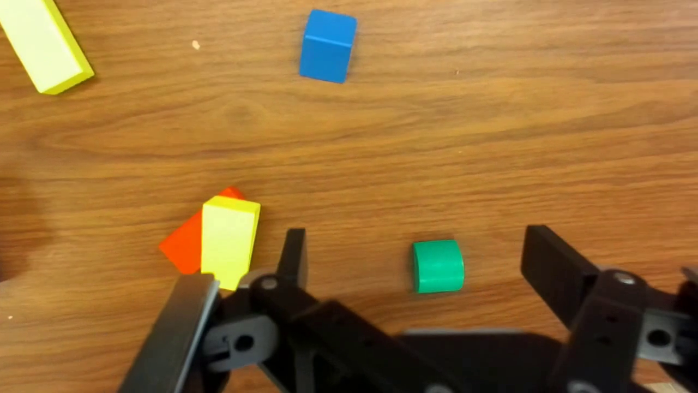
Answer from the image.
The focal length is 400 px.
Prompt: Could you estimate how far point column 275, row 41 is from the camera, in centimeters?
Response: 24.9 centimeters

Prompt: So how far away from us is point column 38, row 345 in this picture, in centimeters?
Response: 28.5 centimeters

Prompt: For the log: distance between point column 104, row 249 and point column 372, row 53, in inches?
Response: 8.7 inches

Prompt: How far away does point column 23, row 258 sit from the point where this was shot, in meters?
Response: 0.272 meters

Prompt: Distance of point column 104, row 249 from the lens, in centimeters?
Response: 27.2 centimeters

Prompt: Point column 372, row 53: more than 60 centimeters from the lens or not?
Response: no

